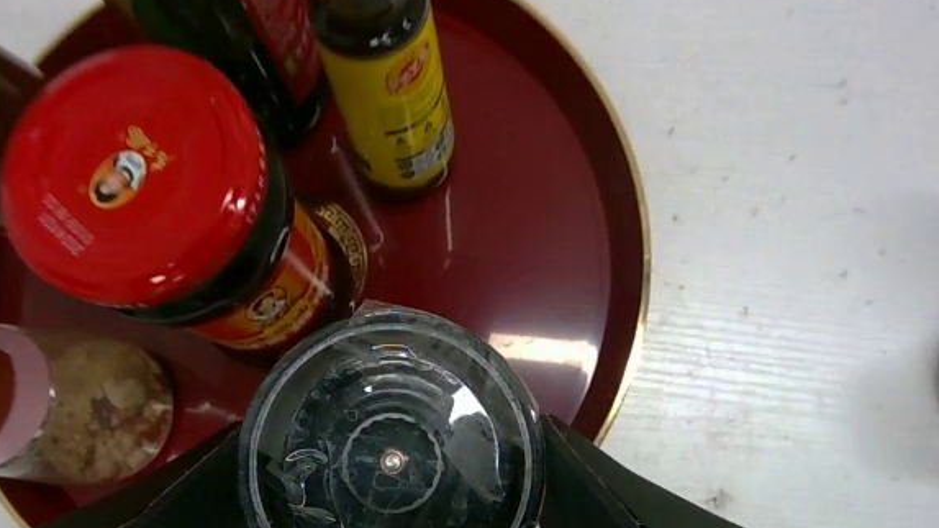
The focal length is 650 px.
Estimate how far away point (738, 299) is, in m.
0.272
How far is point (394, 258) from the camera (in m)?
0.285
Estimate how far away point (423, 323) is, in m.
0.129
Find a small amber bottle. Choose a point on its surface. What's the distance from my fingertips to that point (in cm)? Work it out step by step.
Where the fingertips would meet: at (396, 433), depth ≈ 14.9 cm
Small amber bottle: at (372, 12), depth ≈ 18.0 cm
Forward = object depth − fingertip depth = 18.0 − 14.9 = 3.1 cm
Right of the fingertips ≈ -0.8 cm
Down from the fingertips ≈ -11.4 cm
Straight-line distance = √(forward² + right² + down²) = √(3.1² + (-0.8)² + (-11.4)²) = 11.8 cm
